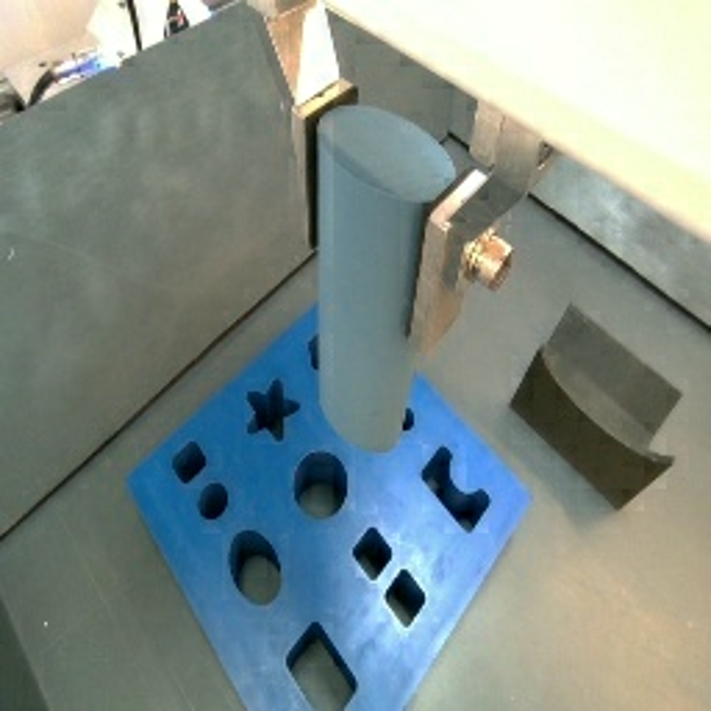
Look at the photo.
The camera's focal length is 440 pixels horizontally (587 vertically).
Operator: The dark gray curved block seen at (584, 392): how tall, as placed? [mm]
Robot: 63 millimeters.
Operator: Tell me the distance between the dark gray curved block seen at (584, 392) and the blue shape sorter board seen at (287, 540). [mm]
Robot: 304 millimeters.
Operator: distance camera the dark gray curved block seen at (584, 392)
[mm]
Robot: 422 millimeters.
